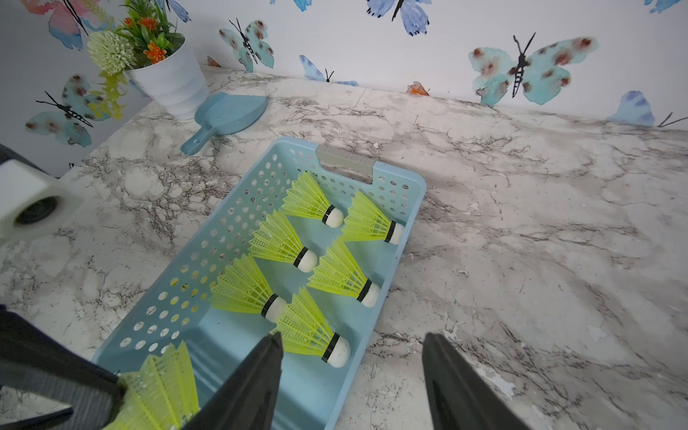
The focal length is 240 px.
1. How far ahead, along the approach direction, is the light blue box at pixel <208, 242> from the gripper fingers (m)? Leave out the unit.
0.164
2. lateral delta fingertips to the light blue box at pixel <208, 242>
[m] Leave out the unit. Positive means right.
-0.156
